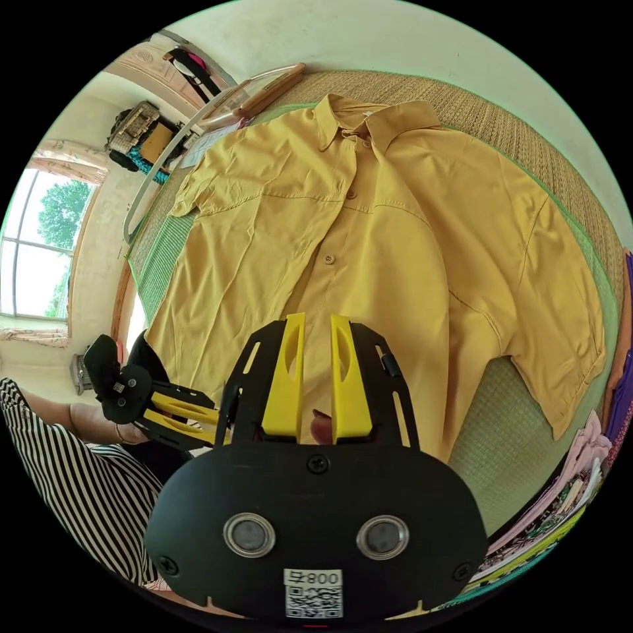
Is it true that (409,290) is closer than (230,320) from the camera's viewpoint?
Yes

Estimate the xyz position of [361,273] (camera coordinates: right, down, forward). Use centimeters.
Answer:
(4.7, -5.2, 19.7)

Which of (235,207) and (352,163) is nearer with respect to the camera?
(352,163)

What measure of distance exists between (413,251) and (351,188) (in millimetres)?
135

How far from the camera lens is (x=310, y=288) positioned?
233mm

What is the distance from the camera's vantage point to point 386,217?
173mm

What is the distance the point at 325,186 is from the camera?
0.233 meters

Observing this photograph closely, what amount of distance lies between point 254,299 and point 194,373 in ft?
0.650

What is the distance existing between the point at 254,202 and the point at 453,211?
0.997 feet

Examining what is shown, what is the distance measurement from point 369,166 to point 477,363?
28.9 cm

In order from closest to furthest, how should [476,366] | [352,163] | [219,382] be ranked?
1. [476,366]
2. [352,163]
3. [219,382]

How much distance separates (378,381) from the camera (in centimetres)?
7.6

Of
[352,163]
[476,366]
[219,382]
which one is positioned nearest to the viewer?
[476,366]

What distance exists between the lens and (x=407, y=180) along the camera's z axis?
0.183 meters

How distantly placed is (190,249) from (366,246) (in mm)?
347

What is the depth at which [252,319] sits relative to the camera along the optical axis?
26.5cm

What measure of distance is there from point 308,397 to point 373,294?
5.50 inches

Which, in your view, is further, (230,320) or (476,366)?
(230,320)

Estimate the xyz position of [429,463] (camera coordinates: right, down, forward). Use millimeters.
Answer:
(35, 45, 42)

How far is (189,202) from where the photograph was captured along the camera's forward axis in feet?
1.152

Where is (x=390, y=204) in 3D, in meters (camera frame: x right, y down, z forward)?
(0.078, -0.126, 0.168)

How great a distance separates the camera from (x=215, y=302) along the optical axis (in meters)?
0.292

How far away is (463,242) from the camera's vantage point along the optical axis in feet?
0.526
